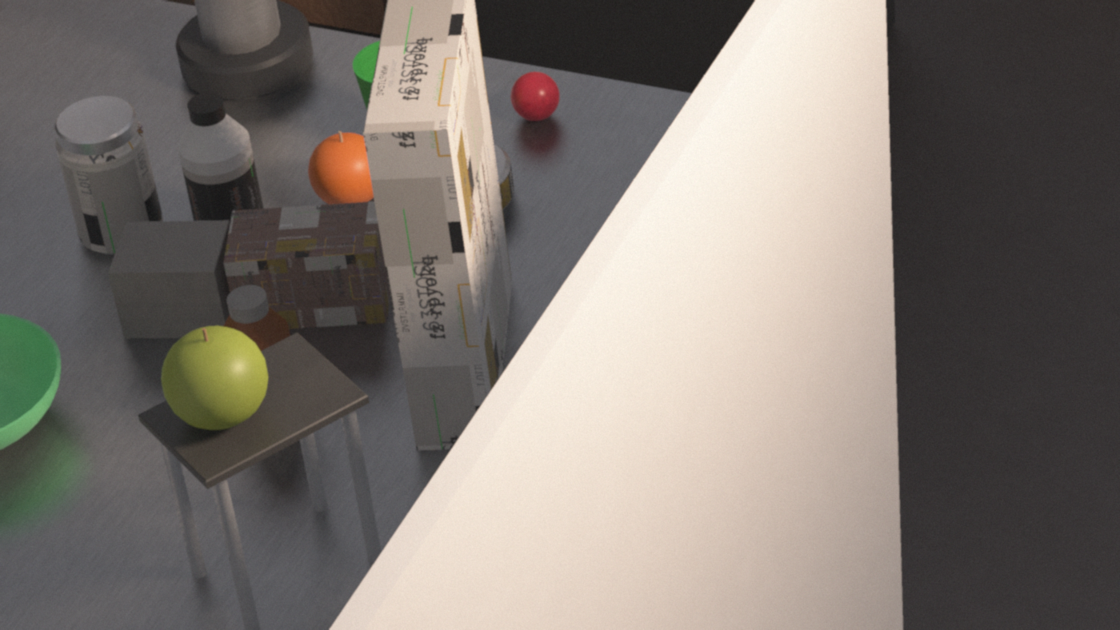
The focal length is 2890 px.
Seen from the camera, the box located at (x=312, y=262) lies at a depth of 2.3 m.
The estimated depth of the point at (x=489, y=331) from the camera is 2.2 m.
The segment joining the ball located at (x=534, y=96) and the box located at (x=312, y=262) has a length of 0.3 m.
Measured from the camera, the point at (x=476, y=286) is 2.1 m away.
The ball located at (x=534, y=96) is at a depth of 2.5 m.
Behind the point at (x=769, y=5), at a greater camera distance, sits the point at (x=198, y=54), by 0.4 m.
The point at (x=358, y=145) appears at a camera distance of 2.4 m.
